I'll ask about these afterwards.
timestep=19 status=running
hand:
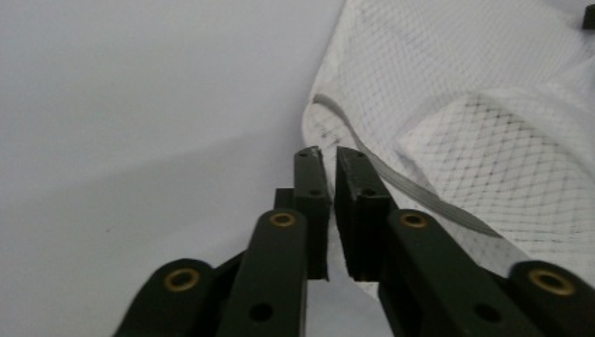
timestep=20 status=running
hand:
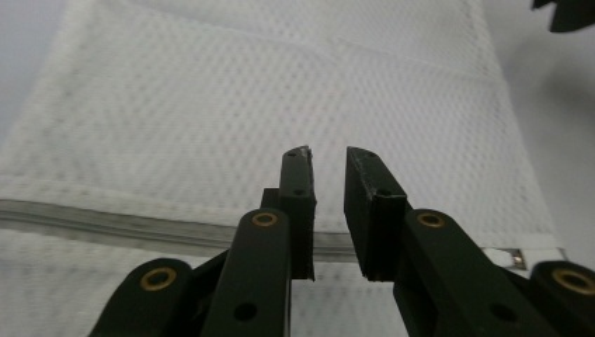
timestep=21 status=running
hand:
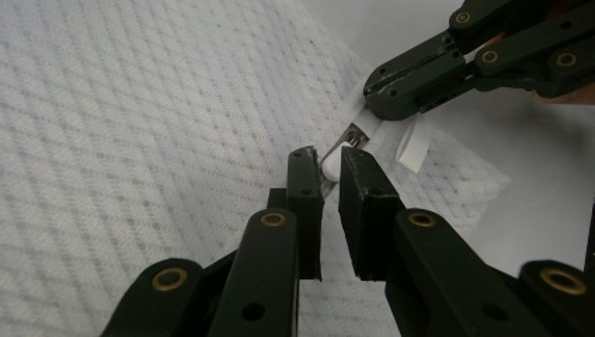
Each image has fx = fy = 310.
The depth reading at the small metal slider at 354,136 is 14.0 cm.
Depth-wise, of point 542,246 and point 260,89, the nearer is point 260,89.
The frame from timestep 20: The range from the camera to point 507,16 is 27.9 cm.
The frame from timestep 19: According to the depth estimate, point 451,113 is 21.8 cm from the camera.
